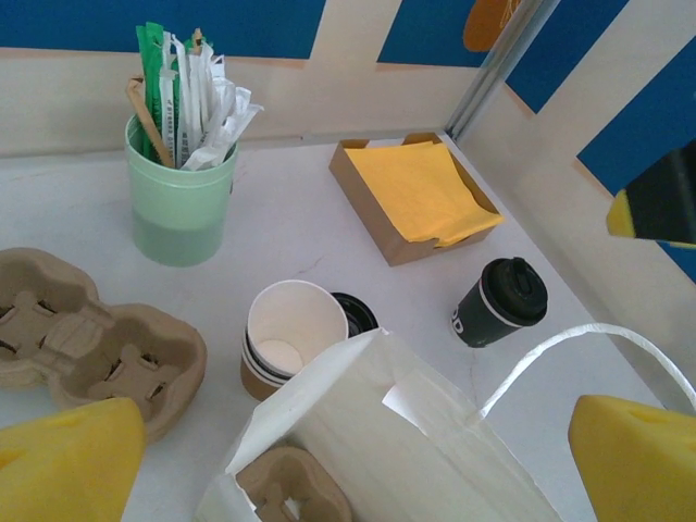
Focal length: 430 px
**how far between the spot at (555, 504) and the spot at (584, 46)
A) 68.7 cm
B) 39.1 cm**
A

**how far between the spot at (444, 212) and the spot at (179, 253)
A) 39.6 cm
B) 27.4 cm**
A

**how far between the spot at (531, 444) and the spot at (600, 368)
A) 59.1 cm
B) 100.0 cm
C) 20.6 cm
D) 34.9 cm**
C

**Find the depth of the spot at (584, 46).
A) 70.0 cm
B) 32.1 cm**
A

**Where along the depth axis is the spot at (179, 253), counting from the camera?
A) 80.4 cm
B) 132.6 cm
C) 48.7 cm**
C

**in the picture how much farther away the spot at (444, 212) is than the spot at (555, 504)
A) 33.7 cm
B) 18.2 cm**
B

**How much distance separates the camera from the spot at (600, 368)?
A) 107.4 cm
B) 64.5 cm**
B

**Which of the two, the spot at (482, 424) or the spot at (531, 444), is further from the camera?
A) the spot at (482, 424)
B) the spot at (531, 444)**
B

